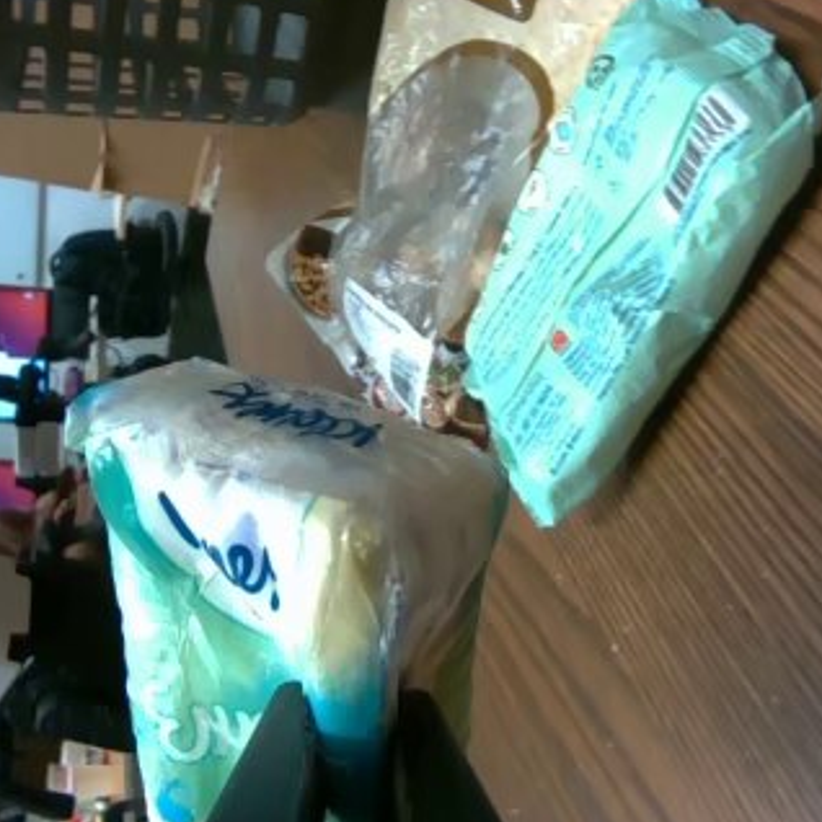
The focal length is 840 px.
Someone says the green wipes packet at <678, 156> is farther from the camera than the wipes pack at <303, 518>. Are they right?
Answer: yes
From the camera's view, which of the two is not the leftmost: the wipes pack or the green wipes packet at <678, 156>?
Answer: the green wipes packet
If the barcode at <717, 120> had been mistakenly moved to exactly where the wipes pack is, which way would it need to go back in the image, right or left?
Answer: right
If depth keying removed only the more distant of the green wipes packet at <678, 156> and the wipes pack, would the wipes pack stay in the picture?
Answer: yes
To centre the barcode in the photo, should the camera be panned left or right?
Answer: right
